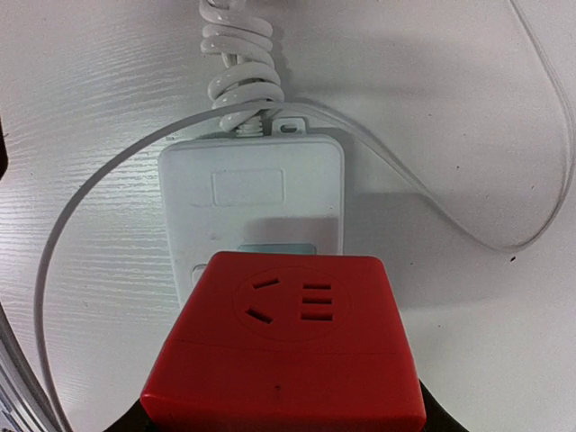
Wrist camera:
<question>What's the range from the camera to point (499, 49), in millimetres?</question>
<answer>Around 129 millimetres.</answer>
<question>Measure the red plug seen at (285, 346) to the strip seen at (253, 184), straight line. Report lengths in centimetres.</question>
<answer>My estimate is 7.4 centimetres.</answer>
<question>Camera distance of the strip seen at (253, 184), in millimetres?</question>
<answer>I'd estimate 123 millimetres.</answer>
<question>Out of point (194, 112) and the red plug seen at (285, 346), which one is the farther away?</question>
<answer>My answer is point (194, 112).</answer>
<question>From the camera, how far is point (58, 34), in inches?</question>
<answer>It's 5.1 inches away.</answer>
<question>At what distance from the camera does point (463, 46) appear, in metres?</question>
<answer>About 0.130 metres from the camera.</answer>
